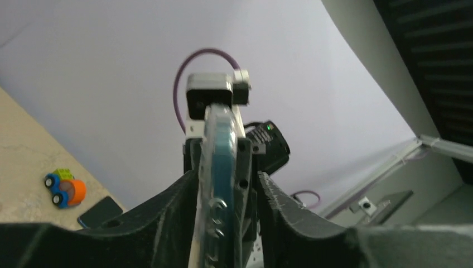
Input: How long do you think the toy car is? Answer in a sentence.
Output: Measured end to end, the toy car is approximately 9.9 centimeters.
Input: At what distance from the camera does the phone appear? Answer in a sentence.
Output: From the lens, the phone is about 67.6 centimeters away.
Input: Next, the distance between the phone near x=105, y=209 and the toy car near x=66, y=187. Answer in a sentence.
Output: Measured point to point, the phone near x=105, y=209 and the toy car near x=66, y=187 are 14.2 centimeters apart.
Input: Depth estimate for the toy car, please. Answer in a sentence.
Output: The distance from the camera to the toy car is 56.9 centimeters.
